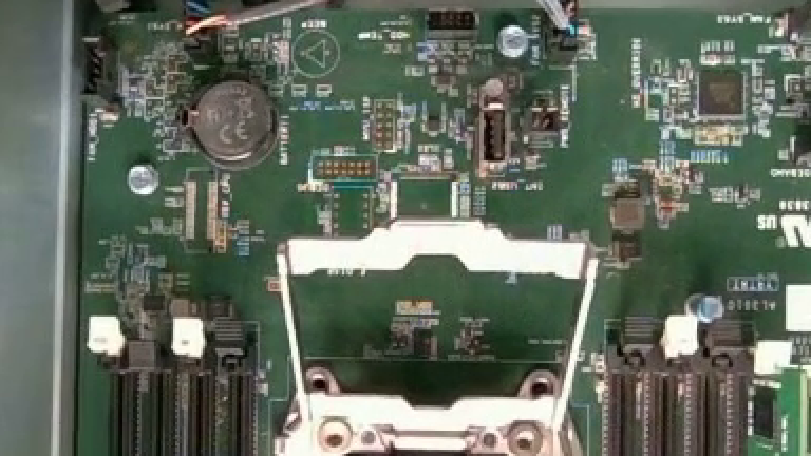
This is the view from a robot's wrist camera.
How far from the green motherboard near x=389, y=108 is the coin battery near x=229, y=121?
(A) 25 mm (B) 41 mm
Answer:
B
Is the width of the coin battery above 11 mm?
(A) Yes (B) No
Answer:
A
